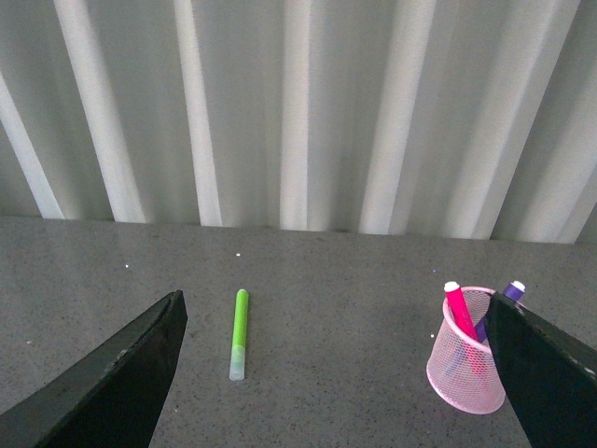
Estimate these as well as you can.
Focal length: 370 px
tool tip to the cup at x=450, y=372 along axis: 18 cm.
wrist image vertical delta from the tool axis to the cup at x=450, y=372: 25 cm down.
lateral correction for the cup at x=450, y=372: Right.
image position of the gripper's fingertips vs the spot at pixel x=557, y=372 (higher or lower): Higher.
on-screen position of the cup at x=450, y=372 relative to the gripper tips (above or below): Below.
